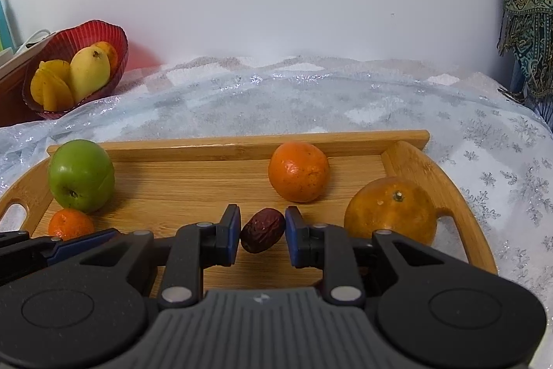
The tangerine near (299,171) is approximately 4.1 centimetres in width.
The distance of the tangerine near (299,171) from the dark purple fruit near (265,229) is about 6.3 centimetres.
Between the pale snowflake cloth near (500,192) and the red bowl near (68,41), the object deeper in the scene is the red bowl.
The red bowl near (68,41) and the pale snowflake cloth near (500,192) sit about 69.7 centimetres from each other.
